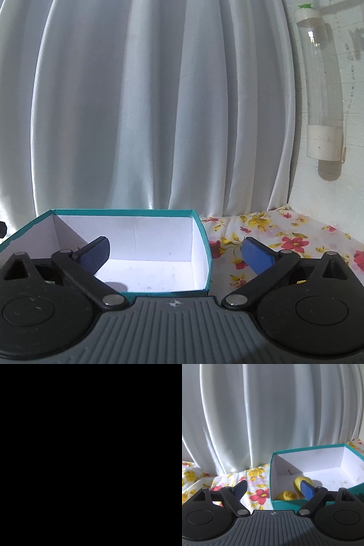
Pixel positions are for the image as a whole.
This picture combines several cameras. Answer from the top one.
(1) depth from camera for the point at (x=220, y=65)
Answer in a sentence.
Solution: The camera sees the point at (x=220, y=65) at a depth of 17.1 inches.
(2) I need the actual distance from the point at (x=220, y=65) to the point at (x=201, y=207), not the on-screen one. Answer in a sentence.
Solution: The actual distance between the point at (x=220, y=65) and the point at (x=201, y=207) is close to 14.2 inches.
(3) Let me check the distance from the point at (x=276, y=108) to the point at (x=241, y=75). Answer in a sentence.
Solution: Measured in 3D, the distance from the point at (x=276, y=108) to the point at (x=241, y=75) is 5.8 inches.
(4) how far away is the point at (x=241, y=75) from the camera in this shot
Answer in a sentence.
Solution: In this image, the depth of the point at (x=241, y=75) is roughly 17.9 inches.
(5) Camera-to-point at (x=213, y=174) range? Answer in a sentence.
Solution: Seen from the camera, the point at (x=213, y=174) lies at a depth of 20.4 inches.
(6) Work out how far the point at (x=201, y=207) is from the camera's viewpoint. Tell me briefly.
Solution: The point at (x=201, y=207) is at a depth of 21.6 inches.
